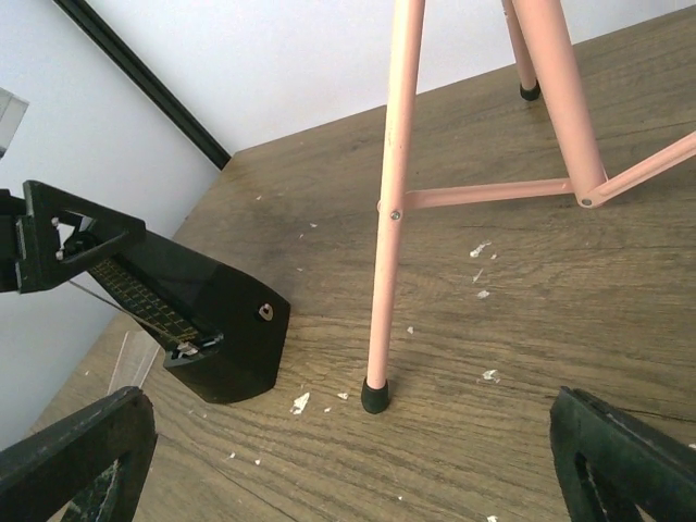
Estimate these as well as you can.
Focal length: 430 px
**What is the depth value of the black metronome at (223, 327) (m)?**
Estimated at 0.370 metres.

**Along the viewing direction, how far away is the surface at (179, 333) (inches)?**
14.4 inches or so.

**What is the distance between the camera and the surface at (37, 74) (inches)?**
Its depth is about 27.1 inches.

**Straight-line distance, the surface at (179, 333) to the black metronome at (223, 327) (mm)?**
My estimate is 37 millimetres.

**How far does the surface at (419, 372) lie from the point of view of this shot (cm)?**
It's roughly 31.4 centimetres from the lens.

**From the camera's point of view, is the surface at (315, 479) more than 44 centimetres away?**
nope

